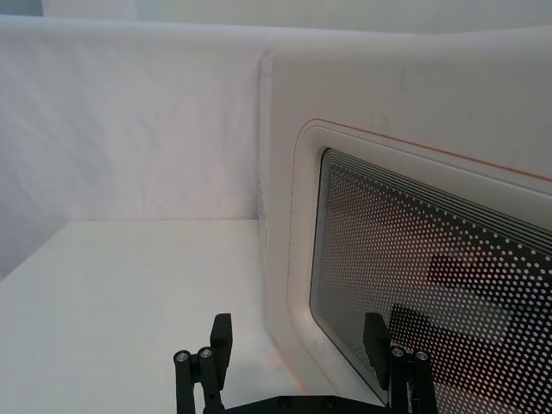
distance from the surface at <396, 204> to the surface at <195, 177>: 17 inches
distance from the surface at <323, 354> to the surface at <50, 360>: 10 inches
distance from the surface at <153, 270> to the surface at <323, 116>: 13 inches
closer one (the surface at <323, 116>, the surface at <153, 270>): the surface at <323, 116>
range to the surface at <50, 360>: 12 inches
